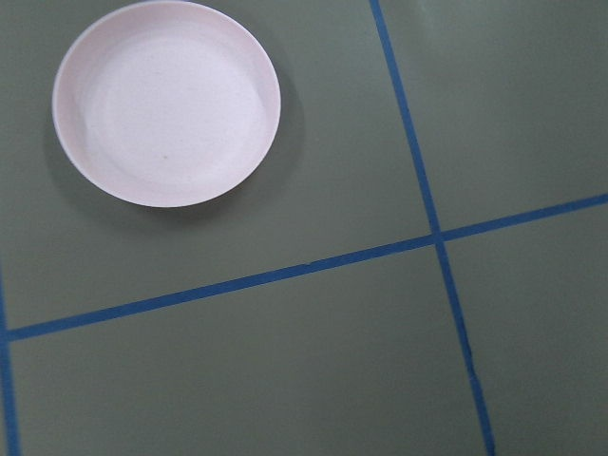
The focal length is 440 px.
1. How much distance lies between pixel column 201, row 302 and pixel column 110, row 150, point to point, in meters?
0.162
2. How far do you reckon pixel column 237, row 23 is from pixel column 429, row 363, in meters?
0.387
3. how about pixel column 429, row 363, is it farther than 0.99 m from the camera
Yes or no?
no
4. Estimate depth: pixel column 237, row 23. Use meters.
0.448
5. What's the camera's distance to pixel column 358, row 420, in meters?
0.403
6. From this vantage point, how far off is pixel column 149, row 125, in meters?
0.414
